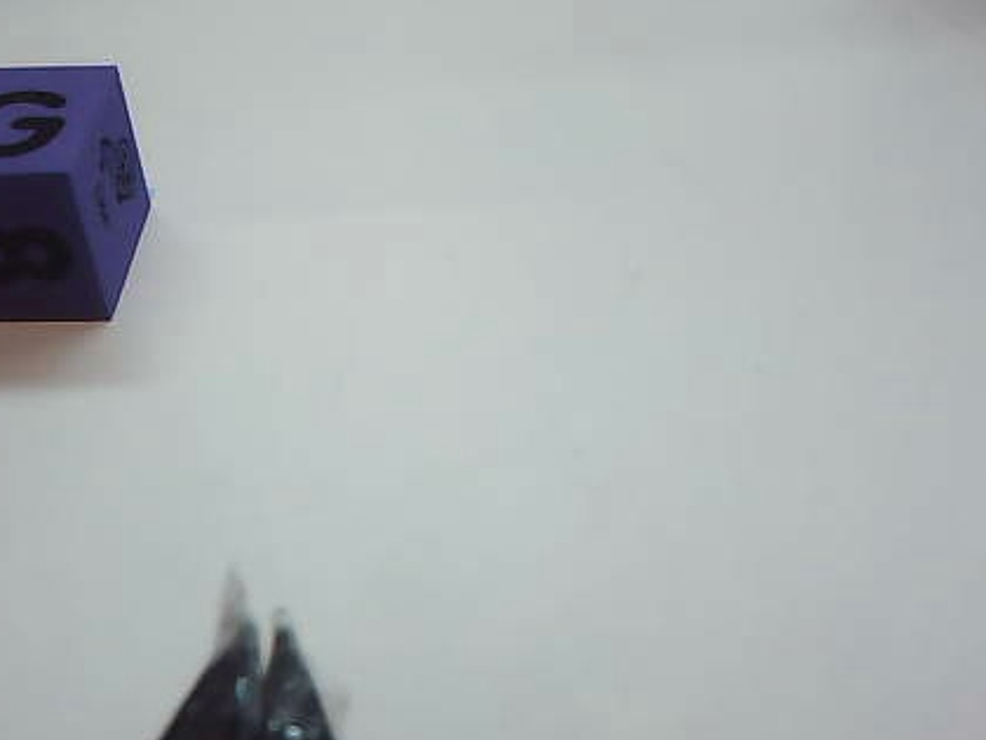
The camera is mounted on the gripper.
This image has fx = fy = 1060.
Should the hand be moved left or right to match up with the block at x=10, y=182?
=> With respect to the fingers, the block at x=10, y=182 is located on the left.
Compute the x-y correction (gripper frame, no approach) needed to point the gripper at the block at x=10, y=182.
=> The sideways and vertical offset from the gripper's axis to the block at x=10, y=182 is 8.2 cm left and 4.6 cm down.
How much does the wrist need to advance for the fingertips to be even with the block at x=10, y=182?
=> In the pointing direction, the distance still to close between the jaws and the block at x=10, y=182 is 17.1 cm.
